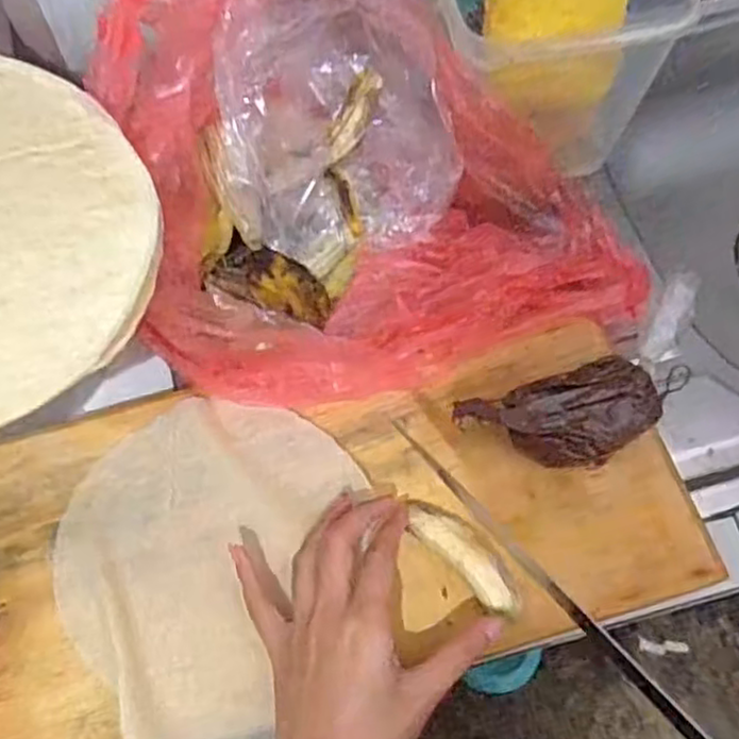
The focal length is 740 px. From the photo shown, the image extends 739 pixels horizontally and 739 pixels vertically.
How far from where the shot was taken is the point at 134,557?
384 millimetres

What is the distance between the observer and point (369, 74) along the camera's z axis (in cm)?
43.1

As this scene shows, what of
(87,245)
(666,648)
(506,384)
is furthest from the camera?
(666,648)

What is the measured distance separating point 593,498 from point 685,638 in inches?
40.01

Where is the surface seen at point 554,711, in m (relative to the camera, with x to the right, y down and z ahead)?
(0.092, 0.171, 0.356)

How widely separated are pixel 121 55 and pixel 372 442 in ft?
0.803

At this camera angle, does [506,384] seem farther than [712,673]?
No

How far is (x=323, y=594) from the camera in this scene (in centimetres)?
33.8

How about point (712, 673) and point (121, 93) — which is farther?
point (712, 673)

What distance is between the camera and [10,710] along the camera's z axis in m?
0.355

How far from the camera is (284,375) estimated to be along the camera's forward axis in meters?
0.394

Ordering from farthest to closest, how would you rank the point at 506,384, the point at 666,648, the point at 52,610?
the point at 666,648 → the point at 506,384 → the point at 52,610

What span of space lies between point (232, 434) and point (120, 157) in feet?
0.512

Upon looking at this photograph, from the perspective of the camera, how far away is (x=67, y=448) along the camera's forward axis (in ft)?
1.381

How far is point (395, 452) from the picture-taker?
41.0 centimetres

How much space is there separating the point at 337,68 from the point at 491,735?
0.373m

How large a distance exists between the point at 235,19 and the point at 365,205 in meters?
0.124

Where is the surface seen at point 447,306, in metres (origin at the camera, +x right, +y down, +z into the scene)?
(0.045, -0.036, 0.434)

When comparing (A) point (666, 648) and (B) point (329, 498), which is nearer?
(B) point (329, 498)

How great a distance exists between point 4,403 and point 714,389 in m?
0.401

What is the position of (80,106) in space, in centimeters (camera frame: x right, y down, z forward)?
(-14.3, -12.9, 37.5)

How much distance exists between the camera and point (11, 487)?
411 mm

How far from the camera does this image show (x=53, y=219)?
1.131 feet
